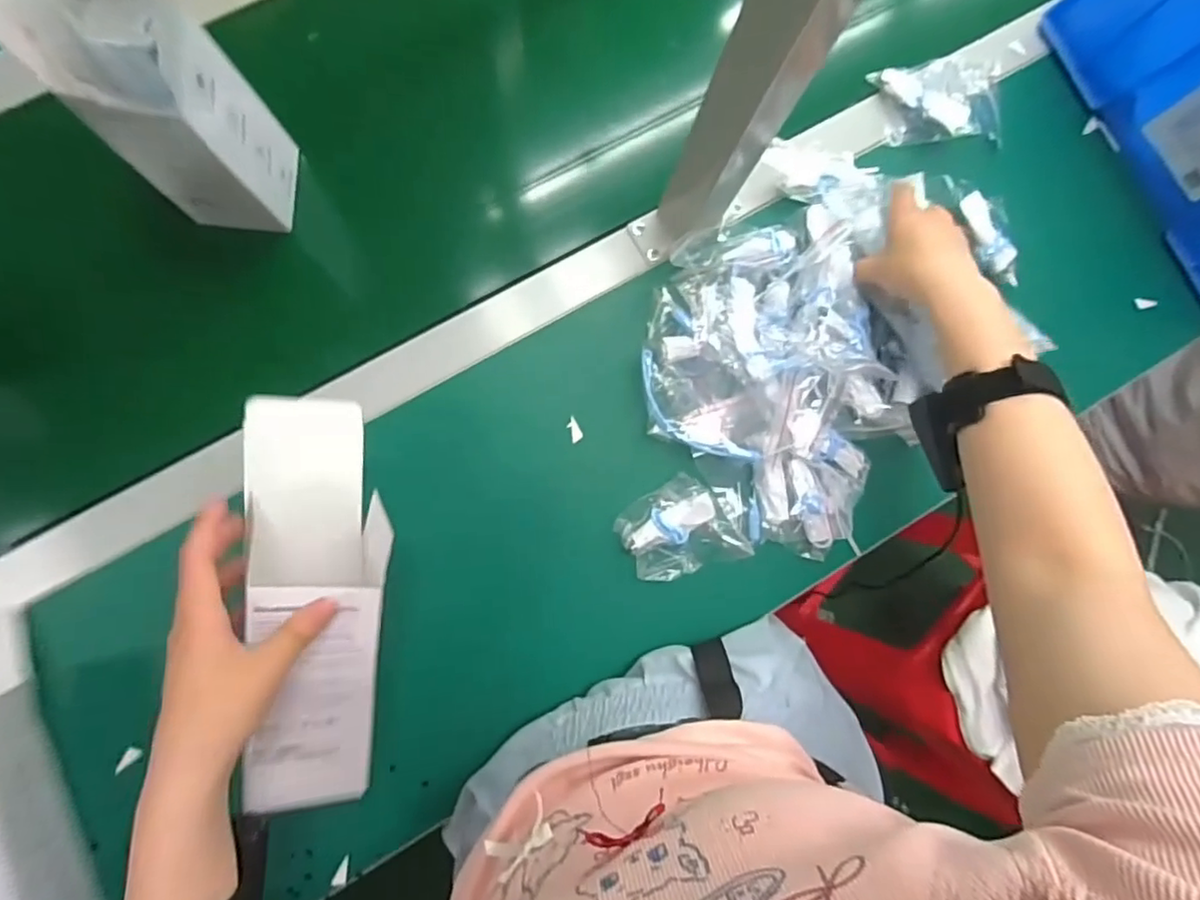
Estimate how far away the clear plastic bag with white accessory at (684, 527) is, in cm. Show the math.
Edge pixels: (621, 544), (746, 505)
Physical span ≈ 10.5 cm
Span in the image = √((746 - 621)² + (544 - 505)²) = 131 px
Focal length ≈ 630 px
Depth = focal length · physical span / span in the image = 630 · 10.5 / 131 = 50.5 cm
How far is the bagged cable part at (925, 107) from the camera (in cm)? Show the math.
Edge pixels: (868, 82), (994, 78)
Physical span ≈ 11.1 cm
Span in the image = √((994 - 868)² + (82 - 78)²) = 126 px
Depth = focal length · physical span / span in the image = 630 · 11.1 / 126 = 55.5 cm
